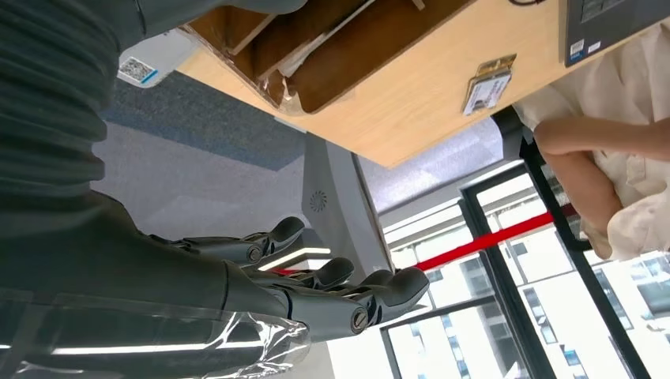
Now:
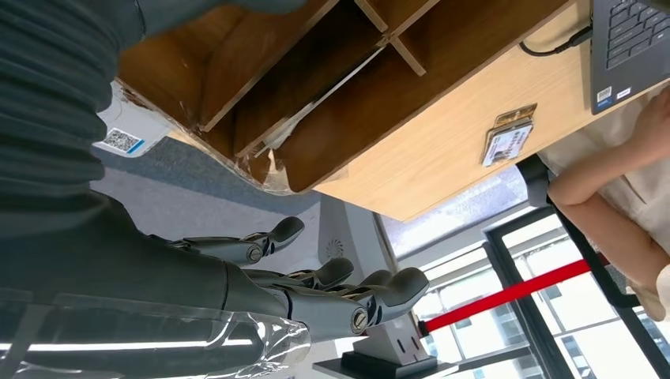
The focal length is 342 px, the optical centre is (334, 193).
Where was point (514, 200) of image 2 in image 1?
[490, 160]
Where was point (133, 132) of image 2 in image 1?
[148, 61]
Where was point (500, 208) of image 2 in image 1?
[476, 167]
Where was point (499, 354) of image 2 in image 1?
[466, 302]
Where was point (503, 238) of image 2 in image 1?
[477, 195]
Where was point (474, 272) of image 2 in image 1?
[448, 229]
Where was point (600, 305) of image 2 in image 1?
[559, 260]
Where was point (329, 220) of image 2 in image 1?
[313, 171]
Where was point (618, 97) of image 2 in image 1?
[589, 51]
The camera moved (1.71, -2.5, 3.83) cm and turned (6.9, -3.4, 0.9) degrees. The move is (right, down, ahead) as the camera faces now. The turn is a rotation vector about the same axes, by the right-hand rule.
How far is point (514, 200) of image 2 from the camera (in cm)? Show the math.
In image 1: (490, 160)
Lens distortion: small
Corrected for the turn = (490, 160) rotated by (-6.9, 3.4, -0.9) degrees = (514, 198)
Disparity in y = 198 - 200 = -2 px, too small to triangulate
Depth by eye ≈ 293.3 cm
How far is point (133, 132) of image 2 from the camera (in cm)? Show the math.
In image 1: (148, 61)
Lens distortion: small
Corrected for the turn = (148, 61) rotated by (-6.9, 3.4, -0.9) degrees = (178, 112)
Disparity in x = 178 - 133 = 45 px
Pixels from centre = 178 - 334 = -156 px
Depth = (focal length × move right - pixels from centre × move ahead) / disparity = (342 × 1.71 - (-156) × 3.83) / 45 = (584.82 - (-597.48)) / 45 = 1182.3 / 45 = 26.3 cm
